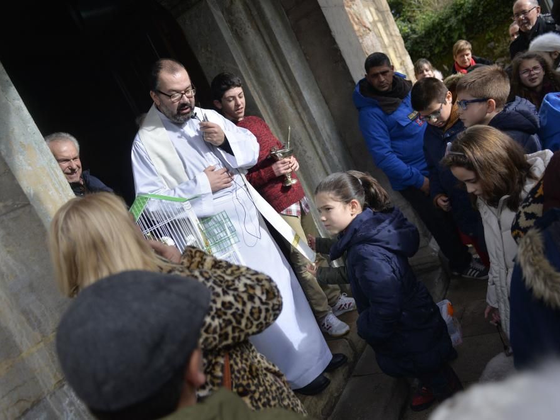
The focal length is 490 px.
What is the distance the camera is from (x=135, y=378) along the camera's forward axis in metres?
0.93

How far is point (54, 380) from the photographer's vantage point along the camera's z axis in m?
2.03

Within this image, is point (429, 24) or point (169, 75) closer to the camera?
point (169, 75)

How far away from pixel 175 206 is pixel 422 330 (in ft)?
4.61

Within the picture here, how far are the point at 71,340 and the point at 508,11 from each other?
40.8ft

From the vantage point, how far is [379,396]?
293 centimetres

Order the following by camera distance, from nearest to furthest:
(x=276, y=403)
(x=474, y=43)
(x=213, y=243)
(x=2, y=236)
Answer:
(x=276, y=403) < (x=2, y=236) < (x=213, y=243) < (x=474, y=43)

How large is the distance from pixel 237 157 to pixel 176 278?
2.04m

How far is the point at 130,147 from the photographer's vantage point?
19.1 feet

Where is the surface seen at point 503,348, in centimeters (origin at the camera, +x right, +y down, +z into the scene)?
(139, 86, 303)

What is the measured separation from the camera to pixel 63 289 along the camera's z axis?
1.64 metres

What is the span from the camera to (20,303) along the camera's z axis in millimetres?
1980

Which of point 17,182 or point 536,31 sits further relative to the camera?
point 536,31

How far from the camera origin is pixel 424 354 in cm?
241

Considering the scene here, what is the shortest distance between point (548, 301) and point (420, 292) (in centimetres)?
129

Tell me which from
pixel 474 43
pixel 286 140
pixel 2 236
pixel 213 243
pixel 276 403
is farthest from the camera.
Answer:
pixel 474 43

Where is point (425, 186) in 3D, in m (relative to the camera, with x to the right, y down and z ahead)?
(1.20, -0.19, 4.01)

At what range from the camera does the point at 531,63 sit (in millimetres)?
3574

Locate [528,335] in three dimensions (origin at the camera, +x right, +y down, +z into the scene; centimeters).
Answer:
(69, 35, 135)

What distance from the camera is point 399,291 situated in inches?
91.9

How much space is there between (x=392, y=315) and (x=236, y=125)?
1868 millimetres

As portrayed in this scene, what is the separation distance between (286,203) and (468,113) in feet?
4.37

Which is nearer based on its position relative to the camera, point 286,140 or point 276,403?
point 276,403
